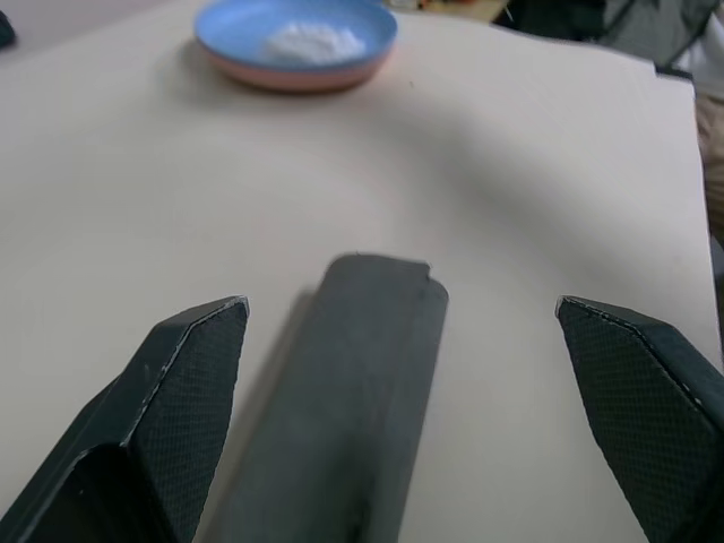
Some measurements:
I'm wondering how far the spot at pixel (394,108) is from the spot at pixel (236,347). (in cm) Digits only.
34.0
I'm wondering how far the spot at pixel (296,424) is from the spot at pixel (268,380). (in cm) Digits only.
5.3
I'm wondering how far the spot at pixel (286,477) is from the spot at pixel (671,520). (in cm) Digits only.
11.3
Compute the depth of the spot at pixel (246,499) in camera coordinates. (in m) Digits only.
0.144
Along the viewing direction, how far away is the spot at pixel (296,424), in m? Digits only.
0.161
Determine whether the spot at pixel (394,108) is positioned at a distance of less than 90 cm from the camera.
yes
